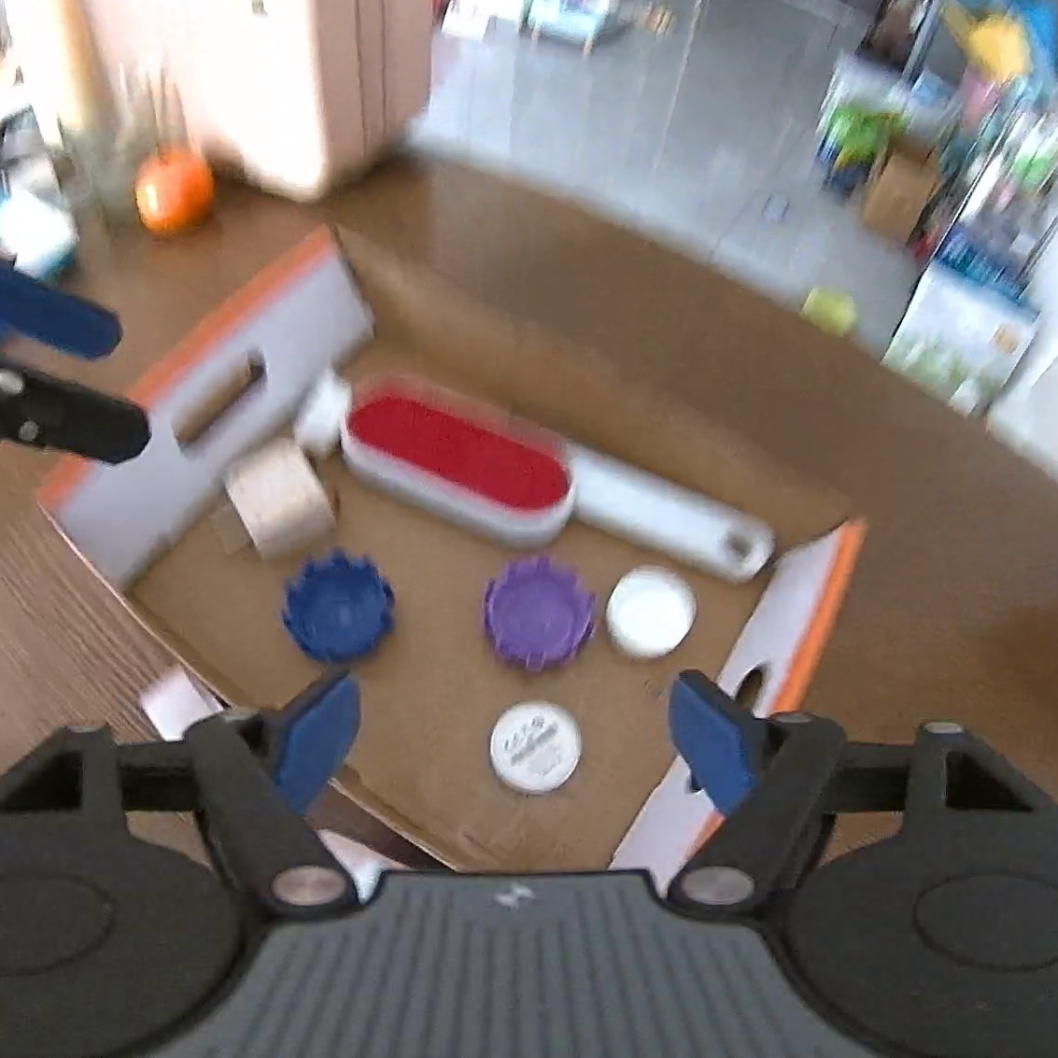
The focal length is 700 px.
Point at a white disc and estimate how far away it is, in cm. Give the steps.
Pixel: (534, 748)
Opposite edges: (488, 748), (582, 748)
Apparent span = 582 − 488 = 94 px
True span ≈ 4.3 cm
Distance = focal length × true span ÷ apparent span = 700 × 4.3 ÷ 94 = 32.0 cm
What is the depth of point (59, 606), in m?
0.327
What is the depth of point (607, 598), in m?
0.355
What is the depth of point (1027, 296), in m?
1.344
